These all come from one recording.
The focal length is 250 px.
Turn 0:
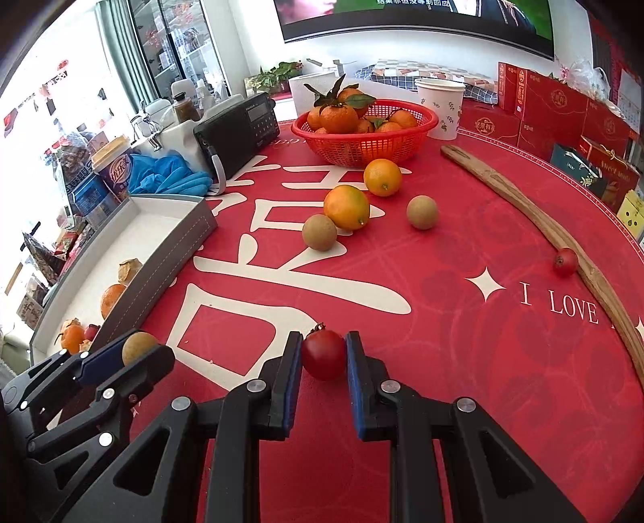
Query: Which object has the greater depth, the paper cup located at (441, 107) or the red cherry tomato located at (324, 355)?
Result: The paper cup.
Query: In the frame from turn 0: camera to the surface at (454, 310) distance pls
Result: 13.2 centimeters.
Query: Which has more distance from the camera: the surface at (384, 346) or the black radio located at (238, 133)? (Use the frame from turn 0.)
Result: The black radio located at (238, 133).
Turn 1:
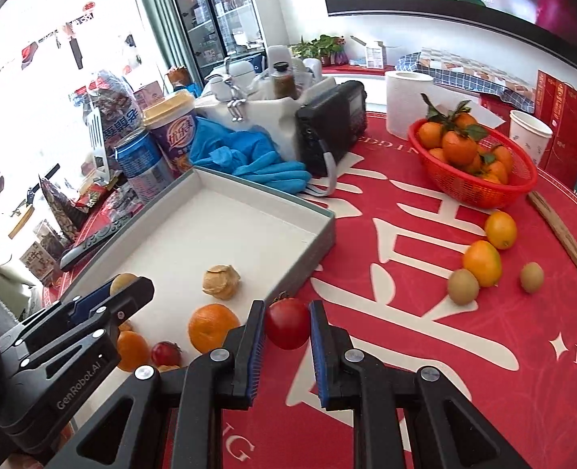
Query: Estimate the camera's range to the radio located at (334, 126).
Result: 26.5 centimeters.
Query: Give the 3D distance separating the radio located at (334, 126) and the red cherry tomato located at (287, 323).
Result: 23.5 centimeters.
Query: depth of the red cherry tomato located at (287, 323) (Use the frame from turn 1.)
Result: 10.6 centimeters.
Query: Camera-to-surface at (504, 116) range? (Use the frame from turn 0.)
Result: 76.9 centimeters.
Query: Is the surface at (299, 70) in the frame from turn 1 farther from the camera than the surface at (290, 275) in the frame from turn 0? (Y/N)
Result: Y.
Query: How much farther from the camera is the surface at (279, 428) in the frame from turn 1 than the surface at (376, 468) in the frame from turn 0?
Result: 3.4 centimeters.
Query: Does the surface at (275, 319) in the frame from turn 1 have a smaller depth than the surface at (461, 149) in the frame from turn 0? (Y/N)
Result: Y.
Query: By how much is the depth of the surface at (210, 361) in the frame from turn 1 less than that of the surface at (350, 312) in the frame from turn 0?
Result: 7.3 centimeters.
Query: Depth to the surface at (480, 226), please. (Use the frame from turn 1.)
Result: 19.5 centimeters.
